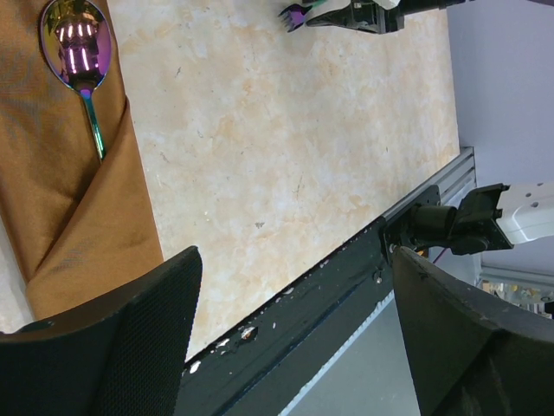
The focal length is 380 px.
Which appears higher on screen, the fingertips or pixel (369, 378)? the fingertips
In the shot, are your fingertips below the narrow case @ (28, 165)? yes
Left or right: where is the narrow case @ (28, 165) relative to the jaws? left
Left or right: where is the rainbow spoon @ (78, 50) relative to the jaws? left
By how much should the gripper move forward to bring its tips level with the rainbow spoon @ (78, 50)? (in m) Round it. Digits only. 0.14
